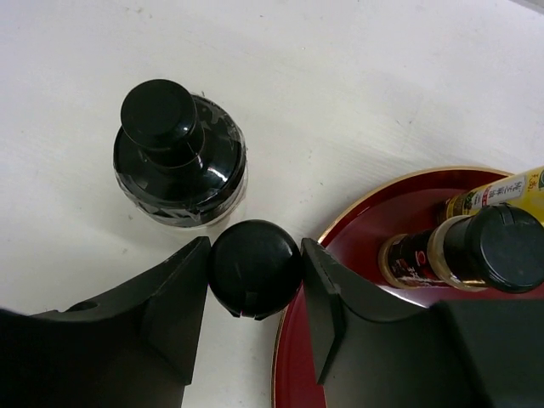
**What width must the gripper clear to close on the dark bottle located at (180, 148)?**
56 millimetres.

**What's the camera depth reading for the dark bottle located at (180, 148)?**
116 millimetres.

